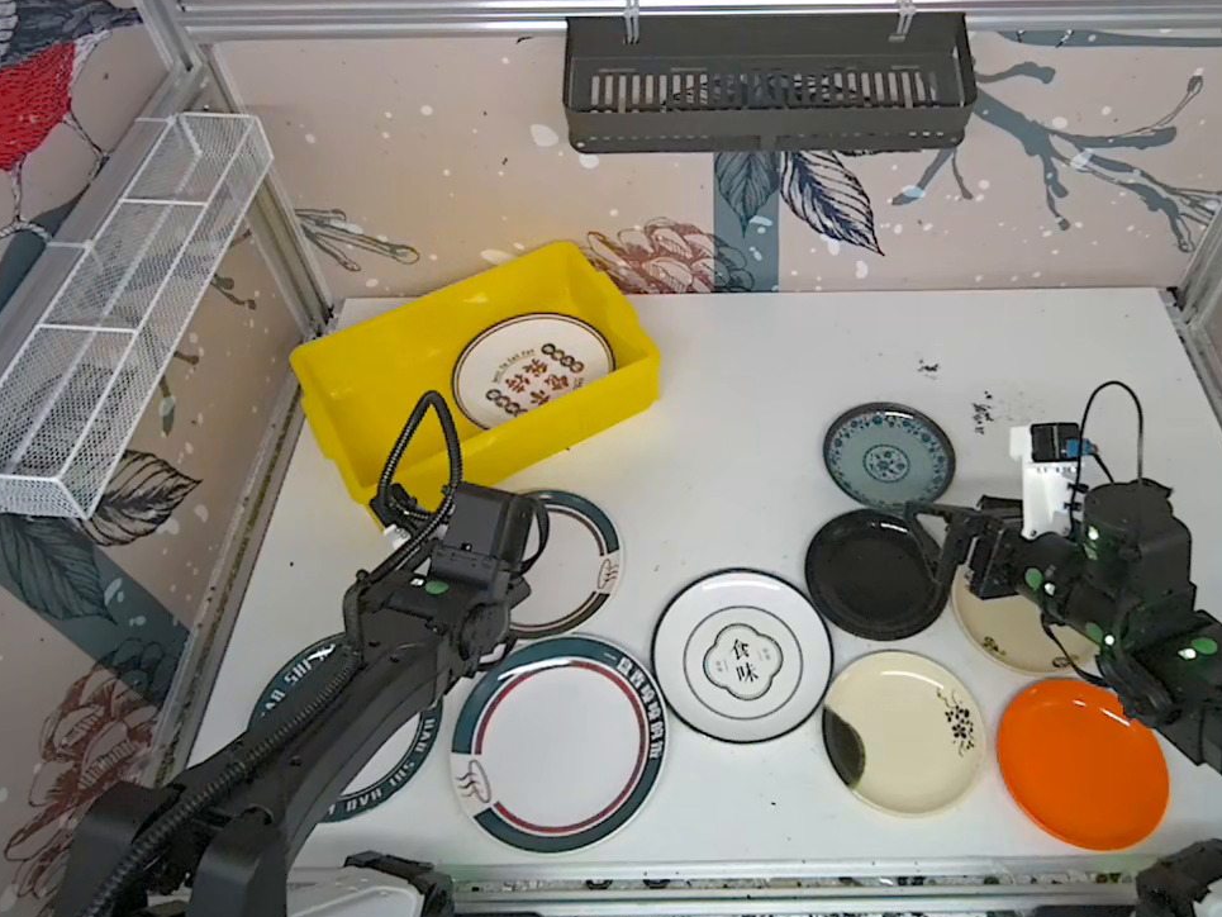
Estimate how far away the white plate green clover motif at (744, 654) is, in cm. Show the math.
Edge pixels: (744, 565), (744, 742)
Actual size ≈ 17.6 cm
Size in pixels = 742 − 565 = 177 px
Focal length ≈ 920 px
Depth = focal length × actual size ÷ size in pixels = 920 × 17.6 ÷ 177 = 91.5 cm
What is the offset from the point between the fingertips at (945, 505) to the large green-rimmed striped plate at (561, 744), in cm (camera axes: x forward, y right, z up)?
3.2, -34.9, -22.6
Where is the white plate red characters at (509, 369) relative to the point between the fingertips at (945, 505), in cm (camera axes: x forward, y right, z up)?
33.7, -46.3, 12.7
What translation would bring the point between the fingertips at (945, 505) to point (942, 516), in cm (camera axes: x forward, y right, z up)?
-8.0, -2.3, 0.3
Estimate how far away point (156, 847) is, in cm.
41.0
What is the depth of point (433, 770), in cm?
84.7
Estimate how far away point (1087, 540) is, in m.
0.65
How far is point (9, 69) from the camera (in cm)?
76.8
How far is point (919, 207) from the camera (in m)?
1.20
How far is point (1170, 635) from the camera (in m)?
0.64
